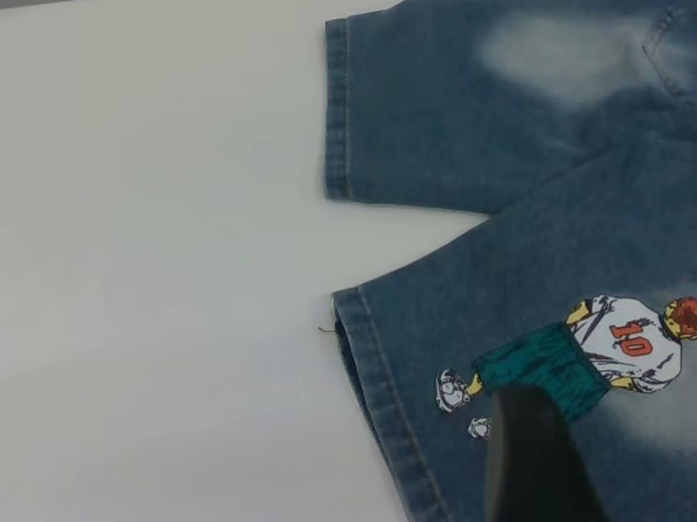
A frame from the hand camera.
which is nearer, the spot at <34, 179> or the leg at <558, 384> the leg at <558, 384>
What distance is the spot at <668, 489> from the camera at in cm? 43.6 cm
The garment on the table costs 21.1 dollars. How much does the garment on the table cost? It costs 21.1 dollars.
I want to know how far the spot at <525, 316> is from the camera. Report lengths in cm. 49.7 cm
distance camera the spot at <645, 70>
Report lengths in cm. 62.0 cm
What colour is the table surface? The table surface is white.
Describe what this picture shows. A pair of blue denim pants with a printed cartoon figure in a number 10 shirt lies on a pale surface, with a dark blurry shape at the bottom edge.
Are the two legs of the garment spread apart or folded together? The two legs are spread apart.
